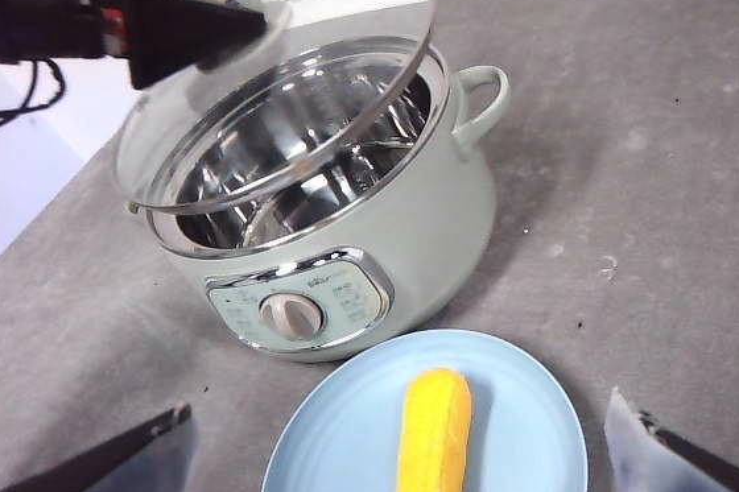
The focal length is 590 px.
Numbering the items starting from the image's right edge, which gets number 1, the lid at 265,115 or the corn at 438,400?
(A) the lid
(B) the corn
(B)
Suppose the robot picks up the corn at 438,400, then the lid at 265,115. Which way does its hand move between the picks, right or left?
(A) left
(B) right
(A)
Trimming the picture strip by strip from its bottom, does the lid at 265,115 survive longer than the corn at 438,400?
(A) no
(B) yes
(B)
